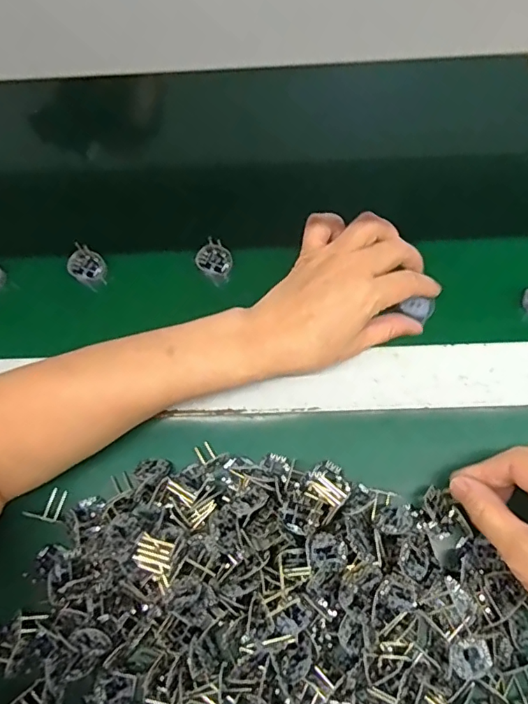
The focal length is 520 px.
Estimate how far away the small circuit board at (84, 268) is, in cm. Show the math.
Opposite edges: (68, 257), (106, 277)
Real size ≈ 3.6 cm
Size in the image = √((106 − 68)² + (277 − 257)²) = 43 px
Depth = focal length × real size / size in the image = 520 × 3.6 / 43 = 43.5 cm
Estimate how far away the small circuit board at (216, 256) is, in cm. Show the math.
Opposite edges: (198, 249), (228, 275)
Real size ≈ 3.3 cm
Size in the image = √((228 − 198)² + (275 − 249)²) = 40 px
Depth = focal length × real size / size in the image = 520 × 3.3 / 40 = 42.9 cm
